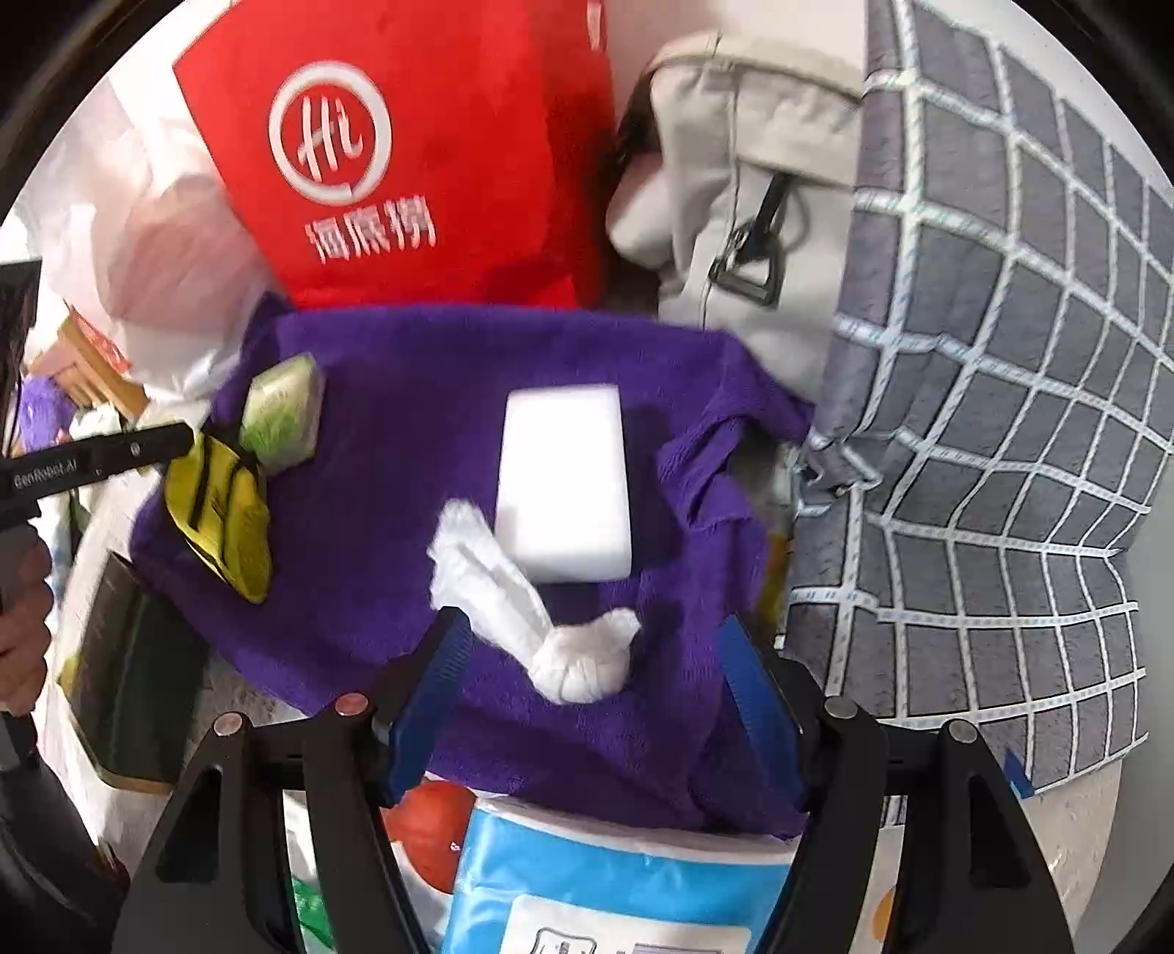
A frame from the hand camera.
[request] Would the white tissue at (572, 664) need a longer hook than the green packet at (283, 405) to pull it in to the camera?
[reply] no
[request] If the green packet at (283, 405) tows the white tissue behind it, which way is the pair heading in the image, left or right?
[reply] left
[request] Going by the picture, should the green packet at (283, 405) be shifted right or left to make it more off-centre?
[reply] left
